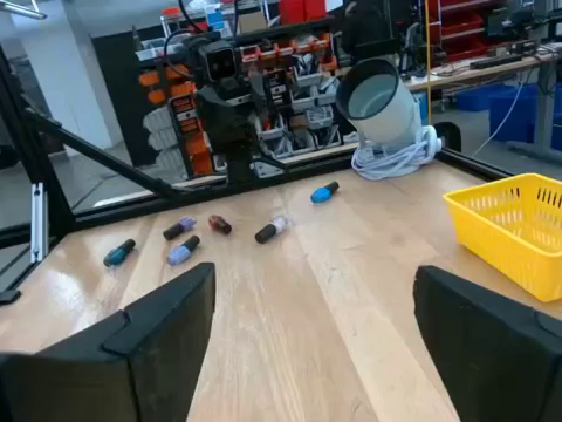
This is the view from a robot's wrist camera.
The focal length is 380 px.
How far off is the point at 429,237 from whoever took this picture? Answer in millimeters.
462 mm.
Is the point at 129,233 located more distant from the camera compared to the point at 72,66? Answer yes or no.
No.
How far does the point at 237,81 lie from the point of view of this shot? Answer in millimeters.
572 mm.
Tell me which of the point at 475,240 and the point at 217,223 sits nearer to the lens.
The point at 475,240.
How far away does the point at 530,66 sit from the point where this was shot? Answer in millimeters.
2348 mm.
Tell me how far it is between the point at 217,223 and the point at 475,240. Answer in millimeters.
364 mm.
